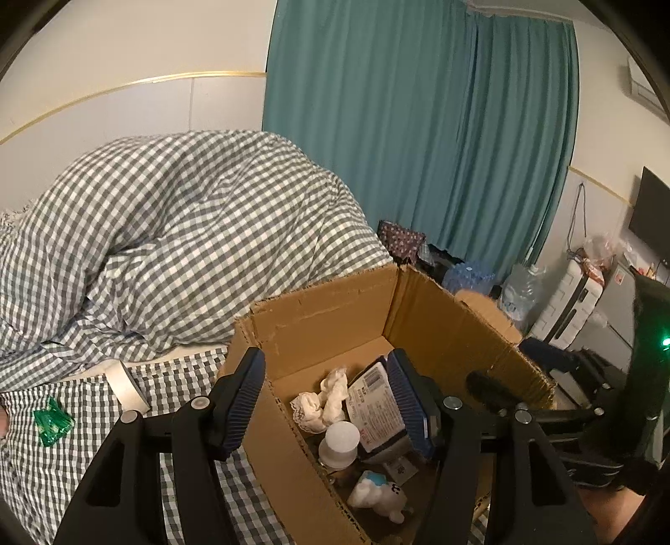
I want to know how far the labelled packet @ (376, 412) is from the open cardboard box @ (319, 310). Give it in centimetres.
14.2 centimetres.
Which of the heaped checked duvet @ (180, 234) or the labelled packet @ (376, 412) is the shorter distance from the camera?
The labelled packet.
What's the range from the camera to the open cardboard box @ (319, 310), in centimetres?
31.9 centimetres.
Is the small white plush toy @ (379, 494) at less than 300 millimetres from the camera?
Yes.
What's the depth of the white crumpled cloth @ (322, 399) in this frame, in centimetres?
30.0 centimetres.
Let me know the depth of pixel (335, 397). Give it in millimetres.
294 millimetres.
